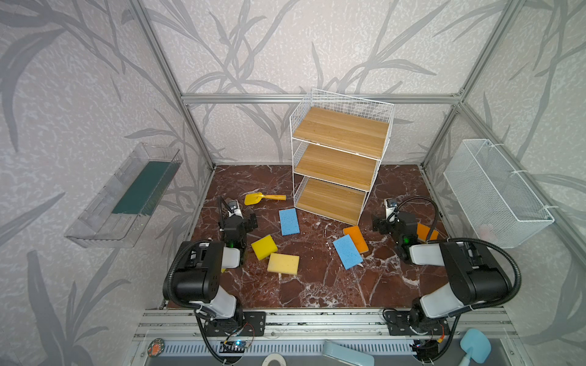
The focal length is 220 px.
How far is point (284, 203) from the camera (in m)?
1.078
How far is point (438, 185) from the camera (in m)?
1.186
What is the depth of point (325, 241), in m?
0.950
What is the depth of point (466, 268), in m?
0.473
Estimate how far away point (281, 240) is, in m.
0.953
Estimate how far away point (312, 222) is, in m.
1.012
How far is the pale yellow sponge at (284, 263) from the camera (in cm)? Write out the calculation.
Actual span ~ 11.8 cm
Opposite edges: (269, 261), (298, 265)
Span in the image = sqrt((298 - 269)**2 + (265 - 261)**2) = 29 px
Depth = focal length * actual span / span in the image = 220 * 11.8 / 29 = 89.5 cm
